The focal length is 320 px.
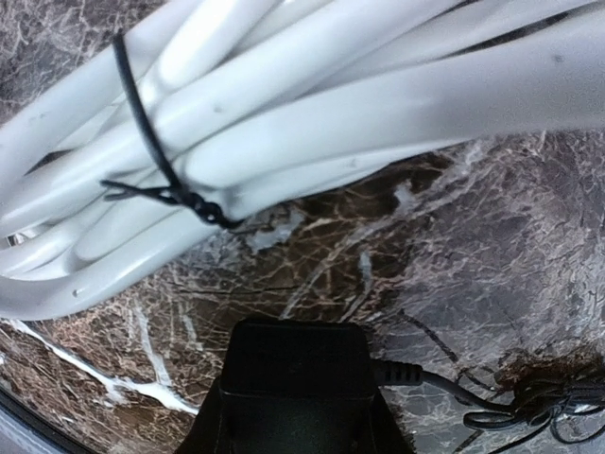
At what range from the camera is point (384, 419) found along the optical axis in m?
0.069

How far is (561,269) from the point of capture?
0.242ft

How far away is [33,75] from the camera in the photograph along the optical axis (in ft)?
0.201

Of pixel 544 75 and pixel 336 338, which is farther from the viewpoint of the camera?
pixel 336 338

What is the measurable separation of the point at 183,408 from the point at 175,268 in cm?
6.7

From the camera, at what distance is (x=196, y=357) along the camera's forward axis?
0.094m

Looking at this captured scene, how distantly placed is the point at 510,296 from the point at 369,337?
1.73 inches

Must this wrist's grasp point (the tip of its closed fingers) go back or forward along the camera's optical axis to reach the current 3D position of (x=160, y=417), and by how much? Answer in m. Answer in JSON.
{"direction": "forward", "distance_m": 0.020}

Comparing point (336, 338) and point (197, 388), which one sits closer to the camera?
point (336, 338)

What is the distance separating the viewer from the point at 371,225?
0.239 ft

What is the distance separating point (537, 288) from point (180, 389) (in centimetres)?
12.4

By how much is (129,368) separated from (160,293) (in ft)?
0.142

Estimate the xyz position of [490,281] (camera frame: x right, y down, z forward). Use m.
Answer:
(0.054, 0.015, 0.077)

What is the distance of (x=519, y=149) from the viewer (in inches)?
2.45

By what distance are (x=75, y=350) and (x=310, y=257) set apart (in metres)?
0.102

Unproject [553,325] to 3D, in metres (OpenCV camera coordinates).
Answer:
(0.089, 0.033, 0.083)

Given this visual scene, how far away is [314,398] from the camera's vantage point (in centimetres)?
6.6

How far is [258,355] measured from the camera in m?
0.075

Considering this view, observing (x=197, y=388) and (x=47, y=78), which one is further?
(x=197, y=388)

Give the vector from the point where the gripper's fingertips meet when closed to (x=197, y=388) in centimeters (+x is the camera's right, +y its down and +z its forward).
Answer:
(-3.4, 0.5, 0.8)

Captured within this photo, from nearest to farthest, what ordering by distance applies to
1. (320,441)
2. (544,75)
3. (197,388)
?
(544,75)
(320,441)
(197,388)

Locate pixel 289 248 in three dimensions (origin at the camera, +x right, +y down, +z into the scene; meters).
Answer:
(-0.001, 0.005, 0.076)

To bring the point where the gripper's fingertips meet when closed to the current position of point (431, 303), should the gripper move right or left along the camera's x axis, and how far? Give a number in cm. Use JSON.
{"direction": "right", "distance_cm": 3.7}

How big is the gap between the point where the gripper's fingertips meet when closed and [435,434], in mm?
70

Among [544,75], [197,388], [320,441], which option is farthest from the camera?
[197,388]

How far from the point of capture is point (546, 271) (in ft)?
0.245

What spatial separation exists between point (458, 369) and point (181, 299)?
3.55 inches
